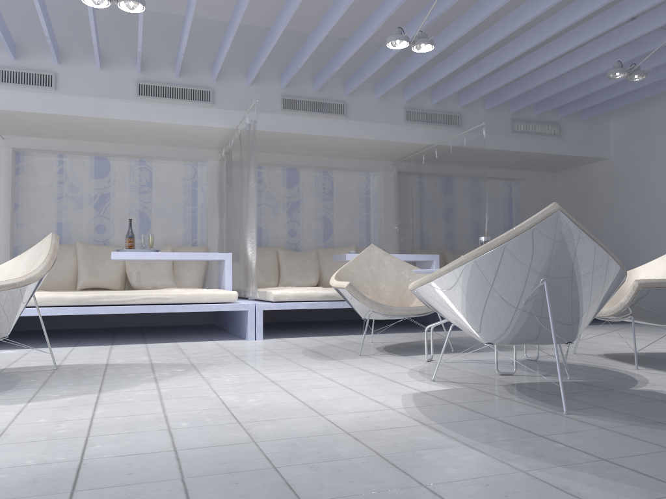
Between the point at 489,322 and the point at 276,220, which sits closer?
the point at 489,322

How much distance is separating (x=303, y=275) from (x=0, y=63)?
360 cm

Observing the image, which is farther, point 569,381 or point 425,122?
point 425,122

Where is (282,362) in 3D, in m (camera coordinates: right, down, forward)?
(-0.30, 0.67, 3.40)

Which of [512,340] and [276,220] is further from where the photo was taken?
[276,220]

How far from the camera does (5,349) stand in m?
4.20

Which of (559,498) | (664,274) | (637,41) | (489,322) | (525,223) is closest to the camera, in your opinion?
(559,498)

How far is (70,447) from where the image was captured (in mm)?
1673

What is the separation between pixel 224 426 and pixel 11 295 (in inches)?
55.4

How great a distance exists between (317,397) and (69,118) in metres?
4.23

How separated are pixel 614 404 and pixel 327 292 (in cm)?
293

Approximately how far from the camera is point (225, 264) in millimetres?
5409

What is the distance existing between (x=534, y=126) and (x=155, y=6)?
4429 millimetres

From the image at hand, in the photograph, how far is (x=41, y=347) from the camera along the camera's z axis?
4265 millimetres

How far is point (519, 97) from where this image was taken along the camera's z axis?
668 centimetres

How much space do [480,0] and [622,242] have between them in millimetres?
4108

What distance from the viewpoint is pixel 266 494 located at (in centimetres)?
129

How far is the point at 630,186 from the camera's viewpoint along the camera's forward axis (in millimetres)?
7028

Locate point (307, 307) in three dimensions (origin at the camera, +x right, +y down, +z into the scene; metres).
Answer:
(-0.21, 0.49, 4.82)

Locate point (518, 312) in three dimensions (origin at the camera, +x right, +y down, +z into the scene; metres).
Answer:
(0.73, 0.25, 2.28)

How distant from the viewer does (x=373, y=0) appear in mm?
5353

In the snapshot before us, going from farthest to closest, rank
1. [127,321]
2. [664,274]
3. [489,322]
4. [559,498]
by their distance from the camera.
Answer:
[127,321], [664,274], [489,322], [559,498]

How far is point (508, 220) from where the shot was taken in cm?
819
